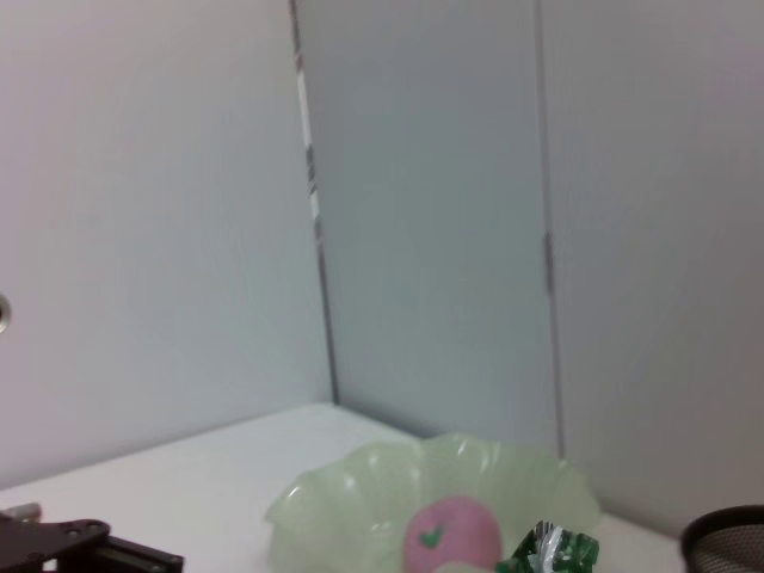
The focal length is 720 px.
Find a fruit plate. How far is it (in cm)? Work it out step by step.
Position in the image: (340, 519)
Edge pixels: (270, 522), (586, 483)
Apparent size = √((586 − 270)² + (522 − 483)²) = 318 px
Physical size ≈ 21.2 cm
Depth = focal length × physical size ÷ apparent size = 720 × 21.2 ÷ 318 = 48.0 cm
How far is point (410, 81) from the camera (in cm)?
69.6
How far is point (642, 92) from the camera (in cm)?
48.3
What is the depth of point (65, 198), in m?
0.755
